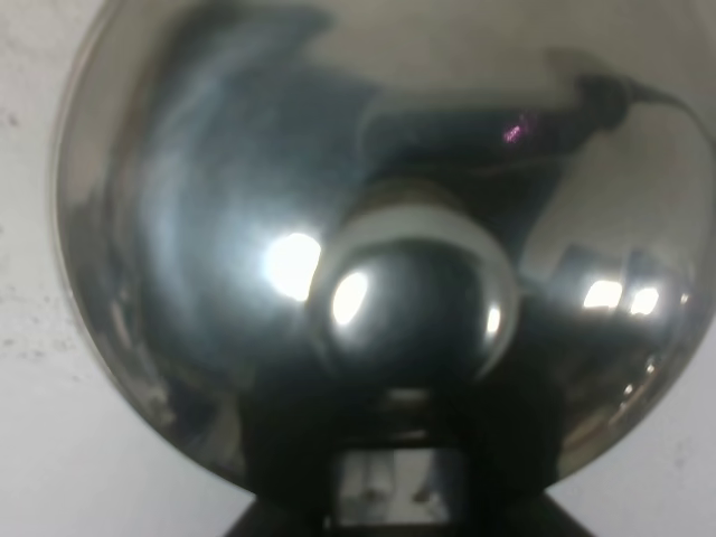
what depth is the spot at x=96, y=408 at
0.177 meters
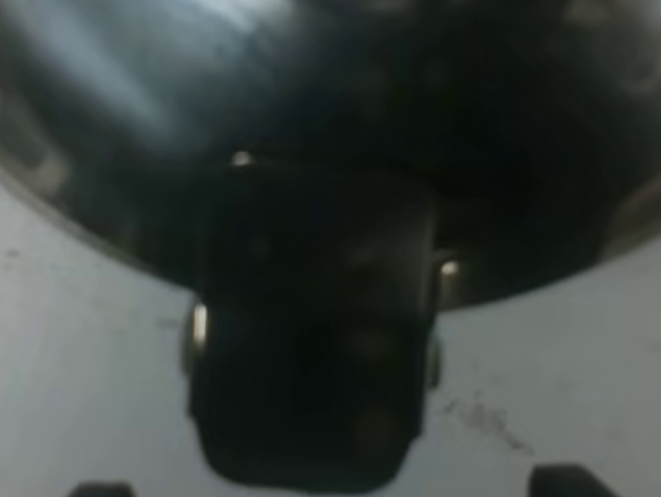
what depth is the spot at x=381, y=478 at
0.081 meters
